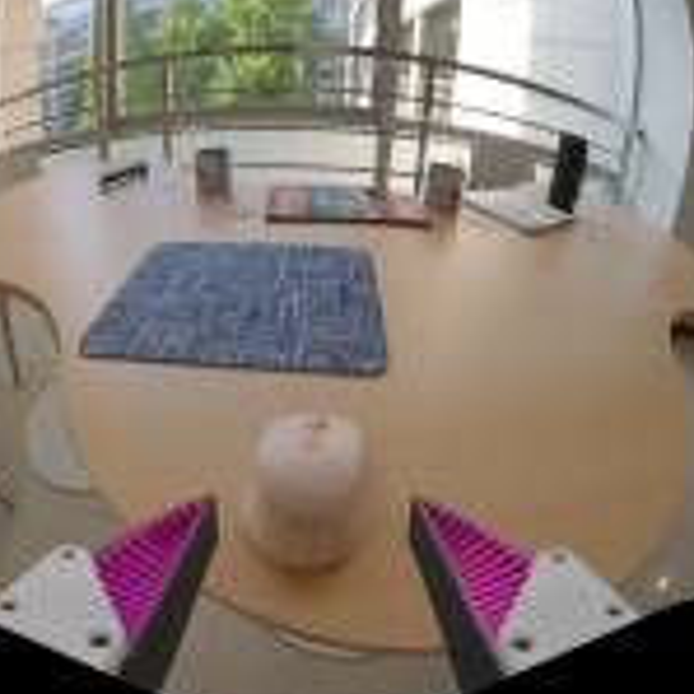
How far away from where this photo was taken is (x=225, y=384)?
32.5 cm

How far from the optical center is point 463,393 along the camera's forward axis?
0.342m

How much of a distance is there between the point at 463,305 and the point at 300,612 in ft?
1.207

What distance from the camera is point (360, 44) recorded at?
161.8 cm

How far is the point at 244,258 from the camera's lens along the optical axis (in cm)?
49.8

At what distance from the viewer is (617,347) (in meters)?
0.429

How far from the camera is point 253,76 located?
1675 mm

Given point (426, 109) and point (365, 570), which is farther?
point (426, 109)

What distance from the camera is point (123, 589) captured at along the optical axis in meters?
0.080

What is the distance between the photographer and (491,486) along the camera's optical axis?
0.874 feet

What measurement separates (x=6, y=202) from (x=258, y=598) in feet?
3.902

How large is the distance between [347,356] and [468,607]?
0.287m

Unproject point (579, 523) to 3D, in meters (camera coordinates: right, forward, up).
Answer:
(0.173, 0.240, -0.127)

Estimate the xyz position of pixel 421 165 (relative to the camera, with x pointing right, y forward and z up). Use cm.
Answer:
(39.5, 192.4, 92.8)

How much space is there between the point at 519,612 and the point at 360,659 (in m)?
0.913

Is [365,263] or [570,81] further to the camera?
[570,81]

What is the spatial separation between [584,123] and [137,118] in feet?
8.600

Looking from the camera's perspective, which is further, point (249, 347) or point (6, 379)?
point (6, 379)

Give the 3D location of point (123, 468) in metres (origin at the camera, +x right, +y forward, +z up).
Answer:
(-0.155, 0.246, -0.085)

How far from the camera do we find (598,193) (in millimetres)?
2113

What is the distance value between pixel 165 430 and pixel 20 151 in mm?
2746

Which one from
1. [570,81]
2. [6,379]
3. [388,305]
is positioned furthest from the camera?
[570,81]

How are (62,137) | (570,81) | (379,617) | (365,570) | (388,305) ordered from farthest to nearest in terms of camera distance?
(570,81), (62,137), (388,305), (365,570), (379,617)
